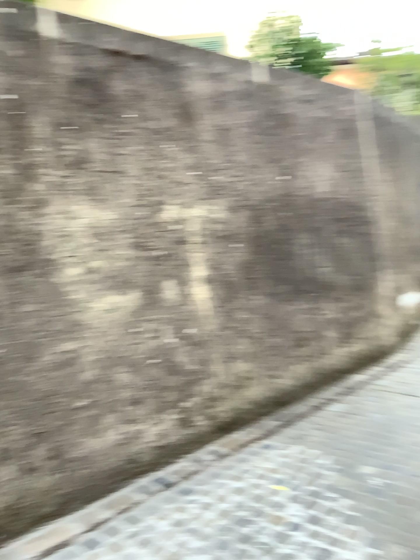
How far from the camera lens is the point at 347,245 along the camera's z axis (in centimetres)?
466

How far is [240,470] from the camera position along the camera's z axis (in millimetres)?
2764

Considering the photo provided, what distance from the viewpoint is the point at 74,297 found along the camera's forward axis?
2.45m

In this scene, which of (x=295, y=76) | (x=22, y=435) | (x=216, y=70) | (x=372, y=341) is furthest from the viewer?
(x=372, y=341)

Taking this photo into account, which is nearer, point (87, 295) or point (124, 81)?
point (87, 295)

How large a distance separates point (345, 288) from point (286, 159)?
1.44 m

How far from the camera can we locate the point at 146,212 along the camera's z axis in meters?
2.84

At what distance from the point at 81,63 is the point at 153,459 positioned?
2271mm

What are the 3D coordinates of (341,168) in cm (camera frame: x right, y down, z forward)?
(128, -108, 462)

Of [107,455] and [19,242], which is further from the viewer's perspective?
[107,455]

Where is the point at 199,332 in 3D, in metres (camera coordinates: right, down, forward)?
(-0.08, 0.36, 3.10)

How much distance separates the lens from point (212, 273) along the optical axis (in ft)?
10.6

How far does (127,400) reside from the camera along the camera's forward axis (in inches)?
105

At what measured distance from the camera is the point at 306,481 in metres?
2.62

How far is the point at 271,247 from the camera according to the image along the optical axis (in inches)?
147

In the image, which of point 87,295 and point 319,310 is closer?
point 87,295

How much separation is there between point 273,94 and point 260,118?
300 millimetres

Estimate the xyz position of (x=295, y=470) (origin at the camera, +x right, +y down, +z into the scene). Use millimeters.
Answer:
(494, 1122, 2744)

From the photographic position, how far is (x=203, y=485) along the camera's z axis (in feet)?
8.55

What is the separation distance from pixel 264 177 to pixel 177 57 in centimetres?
112

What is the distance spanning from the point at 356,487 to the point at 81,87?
2625 millimetres

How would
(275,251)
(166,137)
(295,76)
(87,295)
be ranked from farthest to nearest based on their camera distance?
(295,76), (275,251), (166,137), (87,295)

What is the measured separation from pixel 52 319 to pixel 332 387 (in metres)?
2.63
